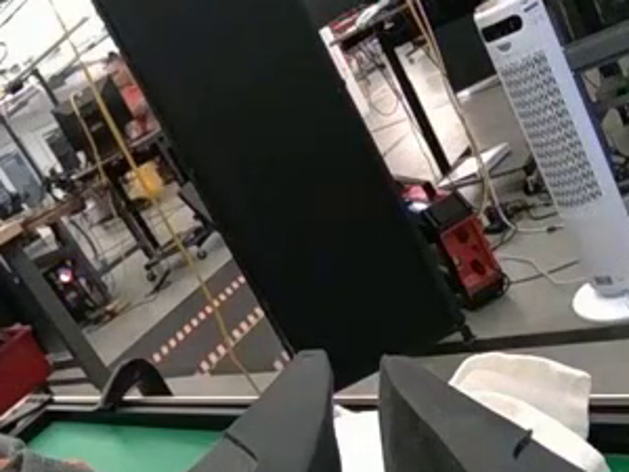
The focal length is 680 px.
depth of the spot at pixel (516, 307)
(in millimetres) Close to 2438 mm.
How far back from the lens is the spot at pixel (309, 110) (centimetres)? 214.9 cm.
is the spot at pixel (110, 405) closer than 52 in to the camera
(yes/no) yes
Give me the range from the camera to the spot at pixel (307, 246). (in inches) About 89.3 in from the camera.
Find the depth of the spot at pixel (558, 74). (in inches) About 75.2 in.
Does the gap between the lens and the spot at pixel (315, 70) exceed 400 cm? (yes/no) no
